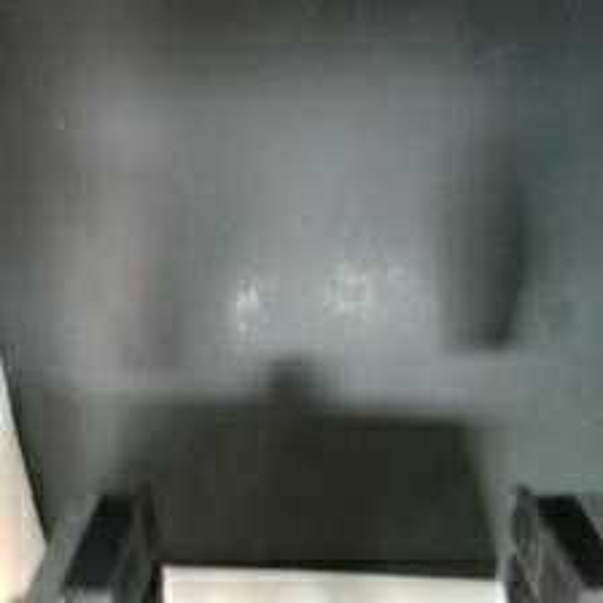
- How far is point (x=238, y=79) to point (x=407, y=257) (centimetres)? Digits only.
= 3.8
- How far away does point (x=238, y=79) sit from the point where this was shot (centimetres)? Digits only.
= 7.4
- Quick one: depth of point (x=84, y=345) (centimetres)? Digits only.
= 9.0
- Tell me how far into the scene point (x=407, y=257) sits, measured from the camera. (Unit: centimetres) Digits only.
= 8.5
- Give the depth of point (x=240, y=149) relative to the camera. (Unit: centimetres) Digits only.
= 7.7
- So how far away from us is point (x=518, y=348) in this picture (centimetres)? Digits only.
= 9.3
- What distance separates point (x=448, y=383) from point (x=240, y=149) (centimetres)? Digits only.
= 5.4
